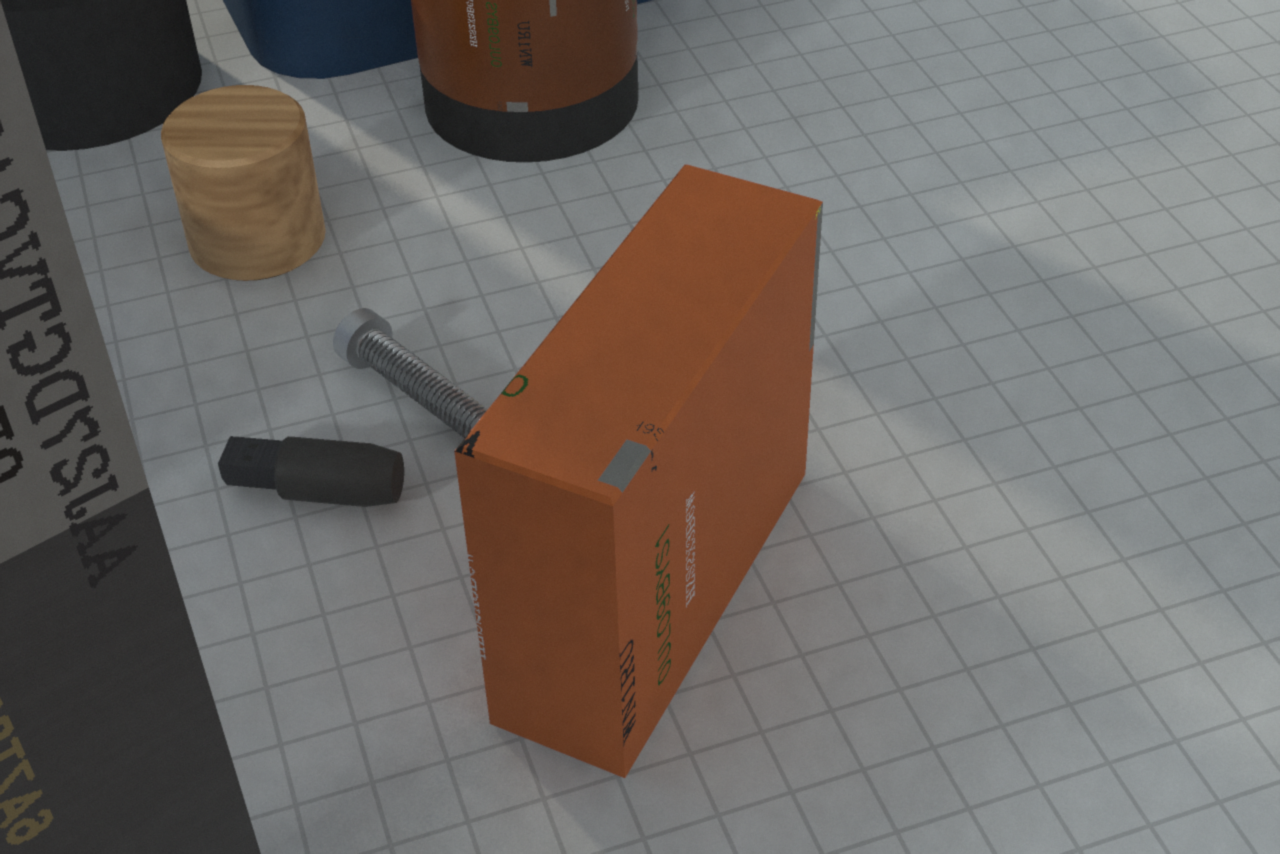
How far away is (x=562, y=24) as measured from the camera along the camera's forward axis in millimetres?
413

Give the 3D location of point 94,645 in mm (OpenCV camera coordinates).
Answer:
(-49, 19, 156)

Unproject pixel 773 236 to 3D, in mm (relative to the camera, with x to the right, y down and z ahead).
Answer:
(23, -33, 301)

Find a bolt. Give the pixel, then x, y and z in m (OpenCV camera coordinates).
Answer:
(404,369), at (-0.050, -0.012, 0.369)

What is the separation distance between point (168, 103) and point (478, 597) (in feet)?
0.722

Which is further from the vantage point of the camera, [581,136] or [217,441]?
[581,136]

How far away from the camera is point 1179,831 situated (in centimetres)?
29.5

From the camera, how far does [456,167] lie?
43.7 centimetres

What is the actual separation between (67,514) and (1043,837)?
0.650 ft

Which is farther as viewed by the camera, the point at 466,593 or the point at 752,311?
the point at 466,593

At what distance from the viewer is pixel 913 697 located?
1.037 ft

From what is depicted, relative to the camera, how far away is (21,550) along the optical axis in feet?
0.475

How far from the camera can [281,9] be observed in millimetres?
454

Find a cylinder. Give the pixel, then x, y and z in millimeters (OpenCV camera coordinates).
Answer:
(244, 181), at (-87, -54, 386)

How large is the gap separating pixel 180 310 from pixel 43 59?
0.263ft

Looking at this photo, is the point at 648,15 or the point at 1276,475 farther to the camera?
the point at 648,15

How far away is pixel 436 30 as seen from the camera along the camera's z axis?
1.383 feet

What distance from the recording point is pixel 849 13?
0.486 meters

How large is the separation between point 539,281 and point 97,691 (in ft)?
0.828
